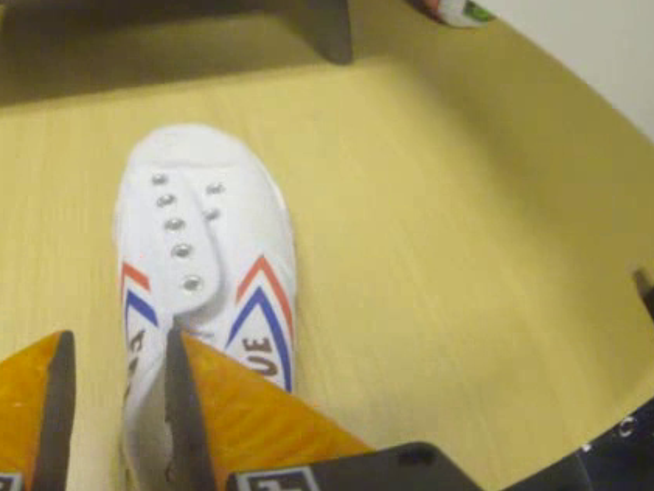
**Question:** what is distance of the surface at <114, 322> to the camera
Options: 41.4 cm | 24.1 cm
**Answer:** 24.1 cm

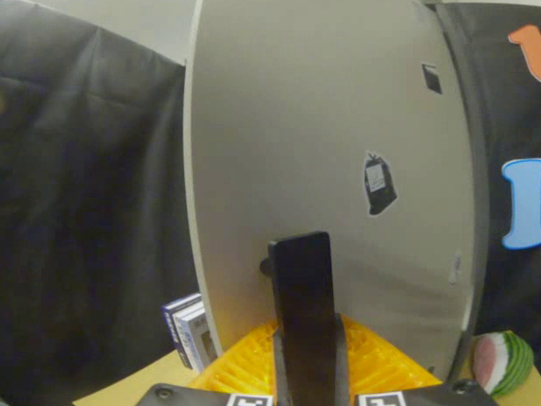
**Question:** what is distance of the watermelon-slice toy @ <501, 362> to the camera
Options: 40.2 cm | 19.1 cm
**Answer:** 40.2 cm

